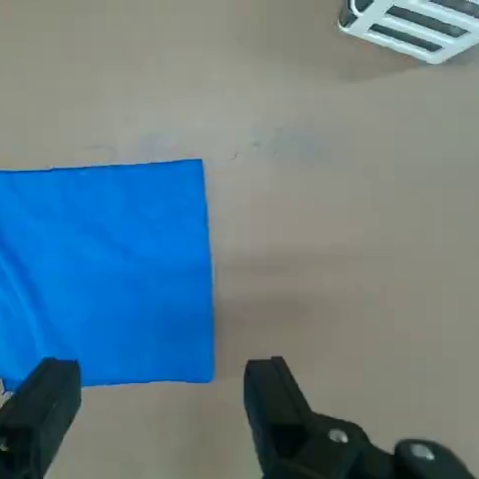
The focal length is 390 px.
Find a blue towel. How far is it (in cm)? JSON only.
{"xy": [94, 251], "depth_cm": 60.2}
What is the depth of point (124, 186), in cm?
58.9
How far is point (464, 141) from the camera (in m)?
0.572
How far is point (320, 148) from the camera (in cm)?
57.9
